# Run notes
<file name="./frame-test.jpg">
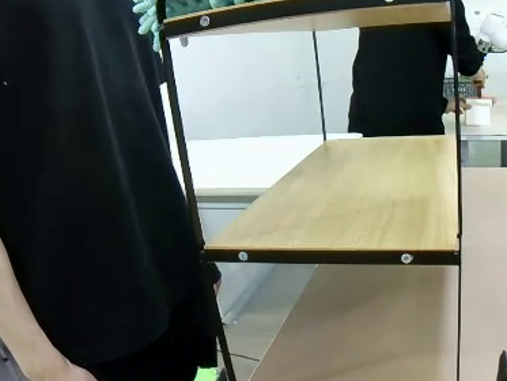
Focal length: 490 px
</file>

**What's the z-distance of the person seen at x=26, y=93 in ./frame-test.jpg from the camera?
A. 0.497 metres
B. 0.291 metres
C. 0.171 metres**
A. 0.497 metres

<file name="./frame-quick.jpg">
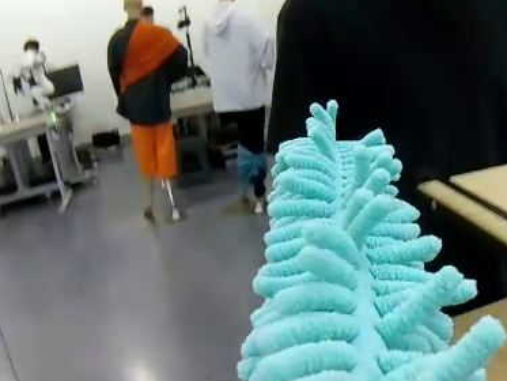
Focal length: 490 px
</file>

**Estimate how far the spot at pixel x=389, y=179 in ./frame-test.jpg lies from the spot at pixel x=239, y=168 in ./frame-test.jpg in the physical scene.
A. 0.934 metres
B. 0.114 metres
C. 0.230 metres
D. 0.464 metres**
A. 0.934 metres

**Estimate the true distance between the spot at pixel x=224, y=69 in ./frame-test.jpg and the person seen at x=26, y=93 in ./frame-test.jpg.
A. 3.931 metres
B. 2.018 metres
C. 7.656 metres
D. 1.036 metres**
B. 2.018 metres

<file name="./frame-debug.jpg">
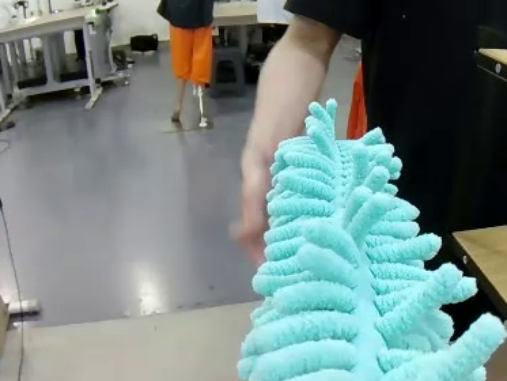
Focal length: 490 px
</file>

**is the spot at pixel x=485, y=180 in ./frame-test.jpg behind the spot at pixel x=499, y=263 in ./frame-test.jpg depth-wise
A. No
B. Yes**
B. Yes

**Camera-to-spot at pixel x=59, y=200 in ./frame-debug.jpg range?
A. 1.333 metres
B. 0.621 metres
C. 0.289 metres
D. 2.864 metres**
D. 2.864 metres

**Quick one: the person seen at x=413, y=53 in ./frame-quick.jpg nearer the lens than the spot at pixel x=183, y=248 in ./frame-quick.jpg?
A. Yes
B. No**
A. Yes

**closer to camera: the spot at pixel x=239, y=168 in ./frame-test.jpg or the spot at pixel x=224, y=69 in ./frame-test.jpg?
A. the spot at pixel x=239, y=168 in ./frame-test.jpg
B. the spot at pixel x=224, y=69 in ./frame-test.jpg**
A. the spot at pixel x=239, y=168 in ./frame-test.jpg

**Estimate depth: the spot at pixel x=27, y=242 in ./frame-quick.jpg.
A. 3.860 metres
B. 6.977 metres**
A. 3.860 metres

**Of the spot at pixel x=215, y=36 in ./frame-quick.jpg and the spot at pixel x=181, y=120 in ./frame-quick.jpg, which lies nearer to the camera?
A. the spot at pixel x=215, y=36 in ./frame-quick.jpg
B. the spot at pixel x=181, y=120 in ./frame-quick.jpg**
A. the spot at pixel x=215, y=36 in ./frame-quick.jpg

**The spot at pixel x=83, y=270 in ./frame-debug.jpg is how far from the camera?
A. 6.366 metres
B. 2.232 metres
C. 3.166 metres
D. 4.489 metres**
B. 2.232 metres

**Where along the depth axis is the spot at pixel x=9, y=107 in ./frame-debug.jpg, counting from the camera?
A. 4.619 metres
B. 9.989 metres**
A. 4.619 metres

